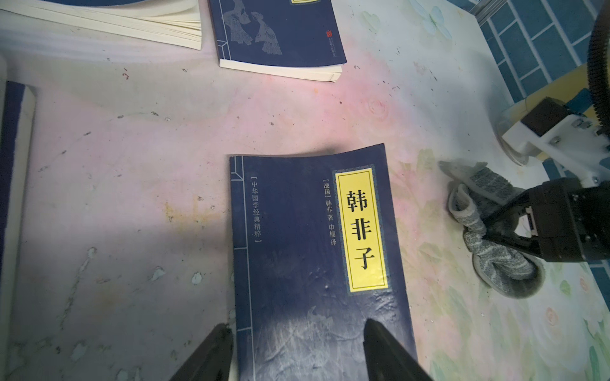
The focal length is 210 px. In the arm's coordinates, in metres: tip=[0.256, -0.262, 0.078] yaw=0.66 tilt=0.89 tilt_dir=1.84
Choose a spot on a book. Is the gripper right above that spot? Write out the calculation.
Book: at (318, 277)
Spot straight below the gripper: (261, 309)
Error right in the image ≈ 0.040 m
Error up in the image ≈ 0.019 m
Image right, in the arm's axes = (cos(yaw), sin(yaw)) = (cos(0.66), sin(0.66)) = (0.790, 0.613)
Image up, in the arm's axes = (-sin(yaw), cos(yaw)) = (-0.613, 0.790)
Move = error right × image right + error up × image up = 0.040 × (0.790, 0.613) + 0.019 × (-0.613, 0.790) = (0.020, 0.040) m
Target = tip + move = (0.256, -0.262) + (0.020, 0.040) = (0.276, -0.222) m
Length of the move = √(0.020² + 0.040²) = 0.045 m
Lined up (within 0.02 m)? 0.045 ≥ 0.02, so no
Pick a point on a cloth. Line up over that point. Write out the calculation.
Cloth: at (507, 269)
Spot straight below the gripper: (261, 309)
Error right in the image ≈ 0.287 m
Error up in the image ≈ 0.028 m
Image right, in the arm's axes = (cos(yaw), sin(yaw)) = (cos(0.66), sin(0.66)) = (0.790, 0.613)
Image up, in the arm's axes = (-sin(yaw), cos(yaw)) = (-0.613, 0.790)
Move = error right × image right + error up × image up = 0.287 × (0.790, 0.613) + 0.028 × (-0.613, 0.790) = (0.210, 0.198) m
Target = tip + move = (0.256, -0.262) + (0.210, 0.198) = (0.466, -0.064) m
Length of the move = √(0.210² + 0.198²) = 0.289 m
Lined up already (within 0.02 m)? 0.289 ≥ 0.02, so no
